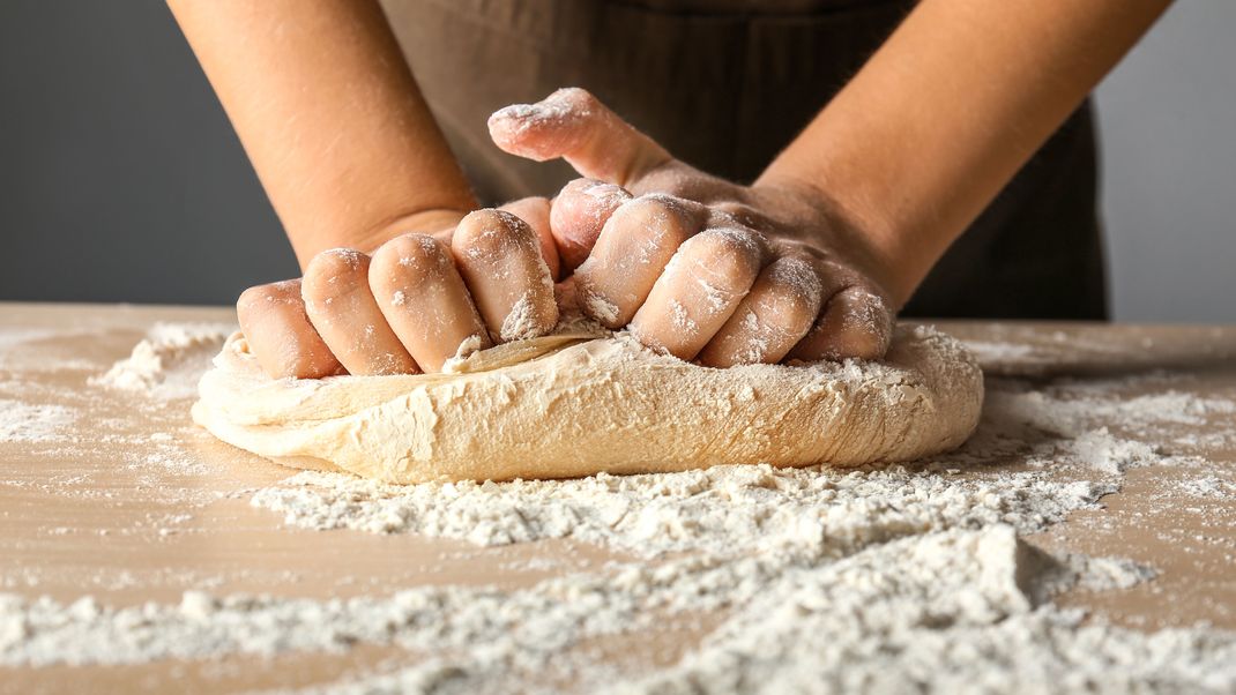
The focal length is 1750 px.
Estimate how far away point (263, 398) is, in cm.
49.5
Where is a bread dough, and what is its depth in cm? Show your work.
Pixel: (601, 412)
Opposite edges: (199, 419), (977, 400)
Size in the image = sqrt((977 - 199)^2 + (419 - 400)^2) = 778 px
Physical size: about 21.5 cm
Depth = focal length * physical size / size in the image = 1750 * 21.5 / 778 = 48.4 cm
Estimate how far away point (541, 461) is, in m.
0.481
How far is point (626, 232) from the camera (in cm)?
48.4
